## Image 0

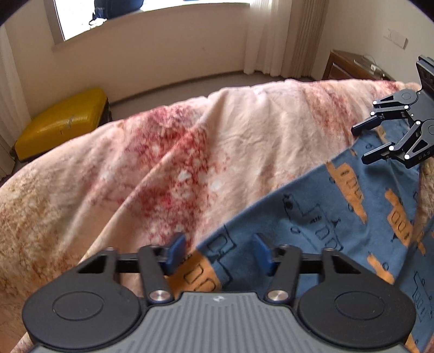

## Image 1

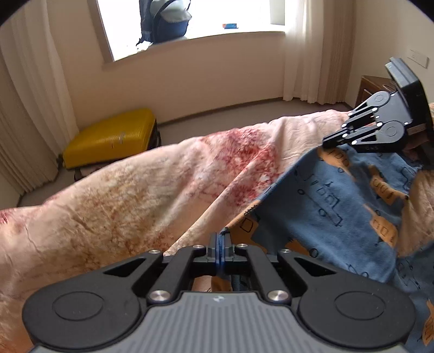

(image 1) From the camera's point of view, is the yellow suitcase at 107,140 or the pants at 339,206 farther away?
The yellow suitcase.
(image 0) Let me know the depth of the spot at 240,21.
41.7 inches.
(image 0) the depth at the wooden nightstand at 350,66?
30.2 inches.
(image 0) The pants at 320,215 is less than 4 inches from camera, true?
No.
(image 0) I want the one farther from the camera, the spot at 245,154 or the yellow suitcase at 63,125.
The yellow suitcase at 63,125.
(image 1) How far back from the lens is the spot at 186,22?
41.5 inches.
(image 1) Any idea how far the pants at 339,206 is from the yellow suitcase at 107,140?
45.3 inches.
